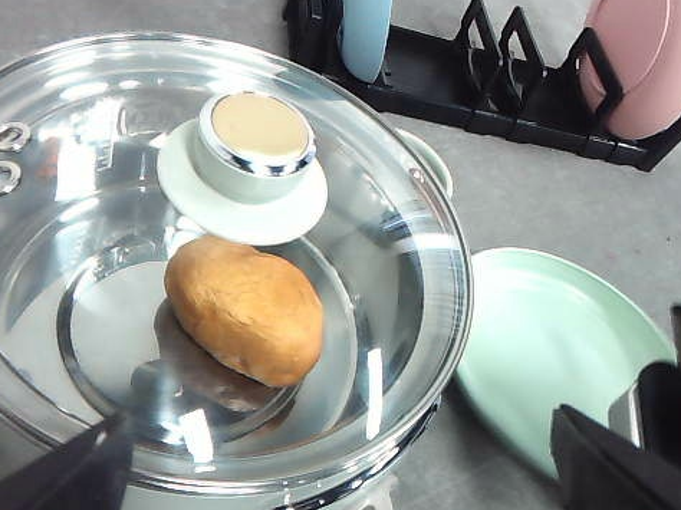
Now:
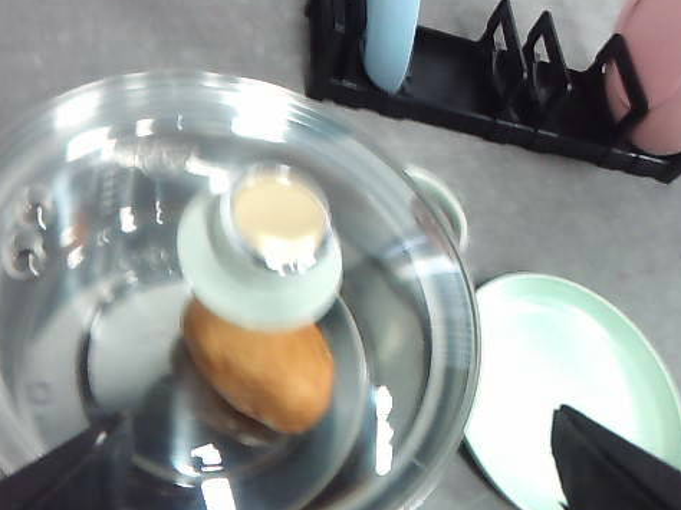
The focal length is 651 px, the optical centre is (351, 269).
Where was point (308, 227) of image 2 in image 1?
[289, 142]
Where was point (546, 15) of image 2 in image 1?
[518, 10]
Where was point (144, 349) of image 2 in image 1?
[128, 315]
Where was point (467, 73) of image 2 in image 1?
[444, 70]
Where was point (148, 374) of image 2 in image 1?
[131, 334]
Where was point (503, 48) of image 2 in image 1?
[478, 46]
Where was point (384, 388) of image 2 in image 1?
[374, 347]
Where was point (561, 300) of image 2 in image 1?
[550, 277]
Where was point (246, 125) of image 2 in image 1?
[226, 82]
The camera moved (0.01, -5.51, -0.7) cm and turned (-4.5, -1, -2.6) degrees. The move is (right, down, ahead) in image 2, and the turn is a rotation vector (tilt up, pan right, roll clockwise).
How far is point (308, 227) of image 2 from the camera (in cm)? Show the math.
Match in image 1: (289, 142)
Lens distortion: small
Corrected for the turn = (289, 142) rotated by (4.5, 1, 2.6) degrees = (306, 86)
Shift in y = 86 − 227 = -141 px
Pixels from centre = 86 − 269 = -183 px
Depth = (focal length × move down − pixels from centre × move ahead) / shift = (651 × (-5.51) − (-183) × (-0.7)) / (-141) = (-3587.01 − 128.1) / (-141) = -3715.11 / (-141) = 26.3 cm
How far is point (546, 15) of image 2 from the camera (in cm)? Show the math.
Match in image 1: (518, 10)
Lens distortion: small
Corrected for the turn = (518, 10) rotated by (4.5, 1, 2.6) degrees = (550, -44)
Shift in y = -44 − 15 = -59 px
Pixels from centre = -44 − 269 = -313 px
Depth = (focal length × move down − pixels from centre × move ahead) / shift = (651 × (-5.51) − (-313) × (-0.7)) / (-59) = (-3587.01 − 219.1) / (-59) = -3806.11 / (-59) = 64.5 cm
